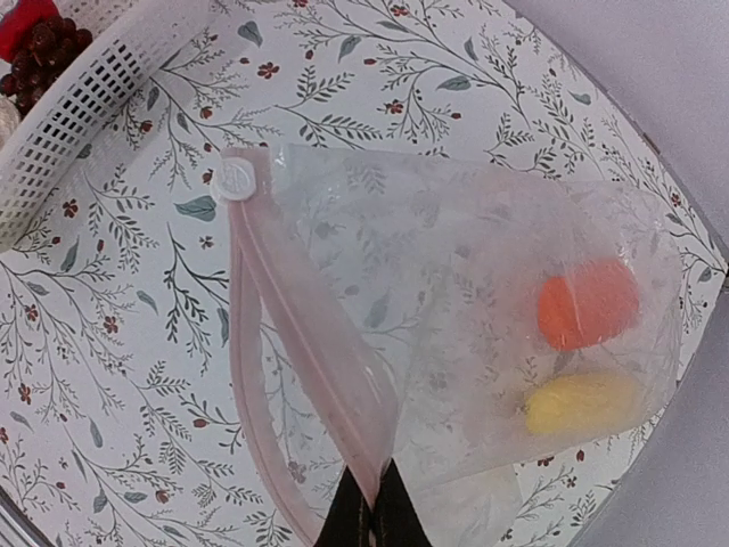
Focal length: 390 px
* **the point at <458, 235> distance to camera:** 11.3 inches
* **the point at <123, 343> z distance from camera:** 9.9 inches
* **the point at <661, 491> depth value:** 10.8 inches
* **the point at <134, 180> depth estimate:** 10.3 inches
